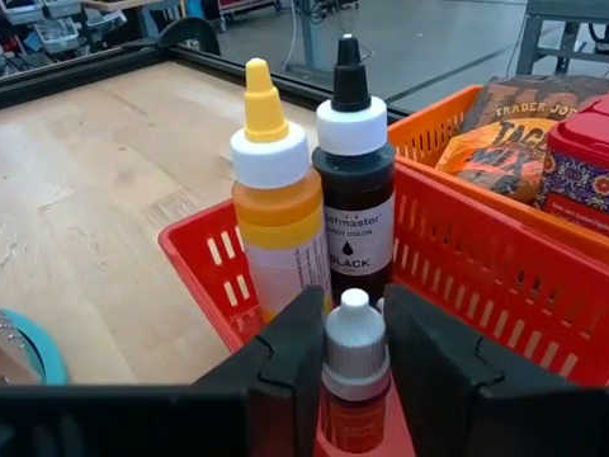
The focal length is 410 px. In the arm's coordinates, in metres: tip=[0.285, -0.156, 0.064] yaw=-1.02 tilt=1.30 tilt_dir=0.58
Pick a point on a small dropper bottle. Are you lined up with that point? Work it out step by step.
Small dropper bottle: at (354, 368)
Going straight down, the gripper lands at: (365, 440)
Gap right in the picture: about -0.001 m
Gap up in the picture: about -0.021 m, after correcting for the viewing angle (in raw pixels, the point is above the landing spot)
Picture right, in the arm's axes = (cos(yaw), sin(yaw)) = (cos(-1.02), sin(-1.02)) = (0.523, -0.852)
Picture up, in the arm's axes = (-sin(yaw), cos(yaw)) = (0.852, 0.523)
Move = gap right * picture right + gap up * picture up = -0.001 * (0.523, -0.852) + (-0.021) * (0.852, 0.523) = (-0.018, -0.010) m
New position = tip + move = (0.285, -0.156) + (-0.018, -0.010) = (0.267, -0.166) m
Length of the move = sqrt((-0.018)^2 + (-0.010)^2) = 0.021 m
Lined up (within 0.02 m)? 0.021 >= 0.02, so no
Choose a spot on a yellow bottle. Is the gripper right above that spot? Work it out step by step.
Yellow bottle: at (277, 208)
Going straight down, the gripper lands at: (365, 440)
Gap right in the picture: about -0.023 m
Gap up in the picture: about 0.043 m
Picture right, in the arm's axes = (cos(yaw), sin(yaw)) = (cos(-1.02), sin(-1.02)) = (0.523, -0.852)
Picture up, in the arm's axes = (-sin(yaw), cos(yaw)) = (0.852, 0.523)
Move = gap right * picture right + gap up * picture up = -0.023 * (0.523, -0.852) + 0.043 * (0.852, 0.523) = (0.025, 0.042) m
New position = tip + move = (0.285, -0.156) + (0.025, 0.042) = (0.310, -0.114) m
Length of the move = sqrt(0.025^2 + 0.042^2) = 0.049 m
Lined up (within 0.02 m)? 0.049 >= 0.02, so no
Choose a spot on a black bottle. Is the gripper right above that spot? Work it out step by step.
Black bottle: at (357, 191)
Going straight down, the gripper lands at: (365, 440)
Gap right in the picture: about 0.006 m
Gap up in the picture: about 0.061 m
Picture right, in the arm's axes = (cos(yaw), sin(yaw)) = (cos(-1.02), sin(-1.02)) = (0.523, -0.852)
Picture up, in the arm's axes = (-sin(yaw), cos(yaw)) = (0.852, 0.523)
Move = gap right * picture right + gap up * picture up = 0.006 * (0.523, -0.852) + 0.061 * (0.852, 0.523) = (0.055, 0.027) m
New position = tip + move = (0.285, -0.156) + (0.055, 0.027) = (0.340, -0.129) m
Length of the move = sqrt(0.055^2 + 0.027^2) = 0.061 m
Lined up (within 0.02 m)? 0.061 >= 0.02, so no
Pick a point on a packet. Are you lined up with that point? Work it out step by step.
Packet: at (501, 133)
Going straight down, the gripper lands at: (365, 440)
Gap right in the picture: about 0.099 m
Gap up in the picture: about 0.153 m
Picture right, in the arm's axes = (cos(yaw), sin(yaw)) = (cos(-1.02), sin(-1.02)) = (0.523, -0.852)
Picture up, in the arm's axes = (-sin(yaw), cos(yaw)) = (0.852, 0.523)
Move = gap right * picture right + gap up * picture up = 0.099 * (0.523, -0.852) + 0.153 * (0.852, 0.523) = (0.182, -0.004) m
New position = tip + move = (0.285, -0.156) + (0.182, -0.004) = (0.467, -0.160) m
Length of the move = sqrt(0.182^2 + (-0.004)^2) = 0.182 m
Lined up (within 0.02 m)? 0.182 >= 0.02, so no
